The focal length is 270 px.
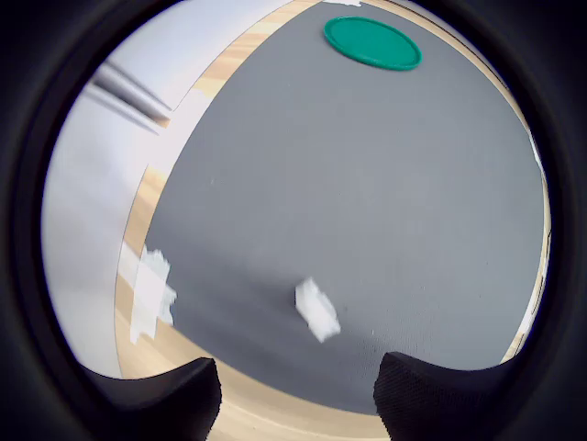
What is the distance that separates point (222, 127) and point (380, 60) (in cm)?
12.7

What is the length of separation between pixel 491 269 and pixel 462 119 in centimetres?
11.5

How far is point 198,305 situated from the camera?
14.9 centimetres

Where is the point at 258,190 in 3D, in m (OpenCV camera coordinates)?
(-0.022, -0.021, 0.147)

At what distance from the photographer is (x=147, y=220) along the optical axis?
0.516 feet

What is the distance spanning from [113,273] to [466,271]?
269mm

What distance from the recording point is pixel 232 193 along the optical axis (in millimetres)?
149

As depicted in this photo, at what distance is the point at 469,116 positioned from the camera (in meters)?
0.130

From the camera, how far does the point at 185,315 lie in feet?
0.494

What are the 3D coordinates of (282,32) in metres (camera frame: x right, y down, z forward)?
(-0.012, -0.170, 0.151)

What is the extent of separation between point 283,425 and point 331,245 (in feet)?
0.508

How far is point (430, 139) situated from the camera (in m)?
0.135

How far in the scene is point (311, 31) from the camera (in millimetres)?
148

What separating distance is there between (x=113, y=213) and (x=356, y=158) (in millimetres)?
170

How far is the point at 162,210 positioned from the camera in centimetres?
15.5

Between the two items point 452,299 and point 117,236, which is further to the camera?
point 117,236

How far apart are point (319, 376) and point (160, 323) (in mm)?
120

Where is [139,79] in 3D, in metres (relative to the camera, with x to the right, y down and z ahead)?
(-0.097, -0.092, 0.091)

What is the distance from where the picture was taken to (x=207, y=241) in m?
0.150

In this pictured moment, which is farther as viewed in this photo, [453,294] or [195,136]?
[195,136]

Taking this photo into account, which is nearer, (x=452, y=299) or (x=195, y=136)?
(x=452, y=299)
